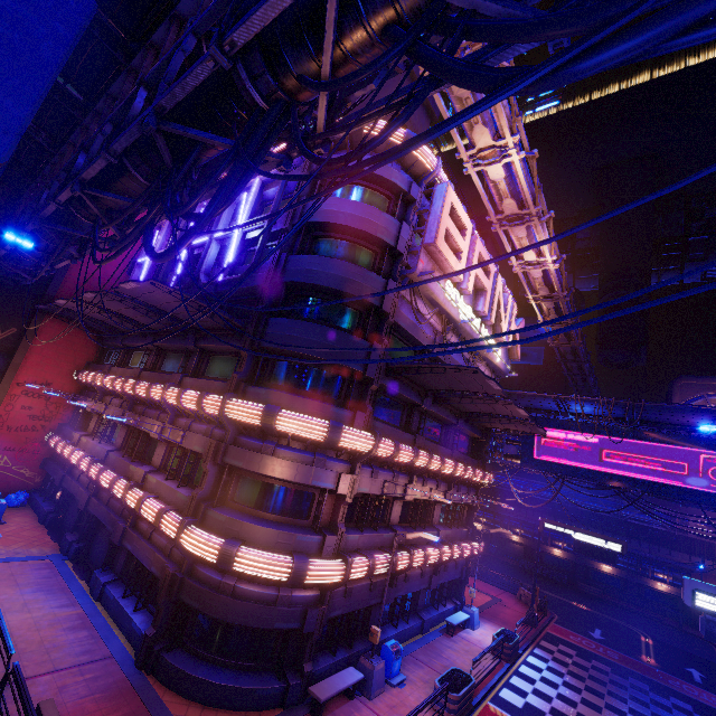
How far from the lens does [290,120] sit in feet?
22.0

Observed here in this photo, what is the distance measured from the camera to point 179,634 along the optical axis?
12.4 m

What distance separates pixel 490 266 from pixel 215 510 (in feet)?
62.6

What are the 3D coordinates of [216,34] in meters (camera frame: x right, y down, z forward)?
(-2.18, -4.99, 5.51)

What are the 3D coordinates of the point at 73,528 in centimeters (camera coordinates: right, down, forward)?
(-1542, 924, 1939)

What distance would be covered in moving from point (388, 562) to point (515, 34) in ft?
55.2

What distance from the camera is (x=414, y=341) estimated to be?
18.6 metres

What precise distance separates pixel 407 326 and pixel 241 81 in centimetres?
1260

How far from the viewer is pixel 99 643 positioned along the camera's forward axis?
12.8 meters

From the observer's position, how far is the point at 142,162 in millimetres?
8984

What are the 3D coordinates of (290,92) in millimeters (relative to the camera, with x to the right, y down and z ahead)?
(-1164, -4569, 6156)

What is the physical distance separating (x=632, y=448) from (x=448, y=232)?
21.5 m

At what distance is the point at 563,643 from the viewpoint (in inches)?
943

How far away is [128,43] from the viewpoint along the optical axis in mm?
10867

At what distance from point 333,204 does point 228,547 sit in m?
14.1

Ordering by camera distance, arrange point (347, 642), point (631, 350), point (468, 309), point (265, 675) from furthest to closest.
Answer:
point (631, 350) > point (468, 309) > point (347, 642) > point (265, 675)

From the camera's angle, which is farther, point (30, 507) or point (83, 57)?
point (30, 507)

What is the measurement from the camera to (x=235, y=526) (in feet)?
41.3

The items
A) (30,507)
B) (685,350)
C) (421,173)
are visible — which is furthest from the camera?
(685,350)

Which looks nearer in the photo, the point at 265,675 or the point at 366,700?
the point at 265,675

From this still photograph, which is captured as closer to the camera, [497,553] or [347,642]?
[347,642]

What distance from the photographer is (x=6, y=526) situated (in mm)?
20078

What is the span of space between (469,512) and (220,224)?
81.8ft
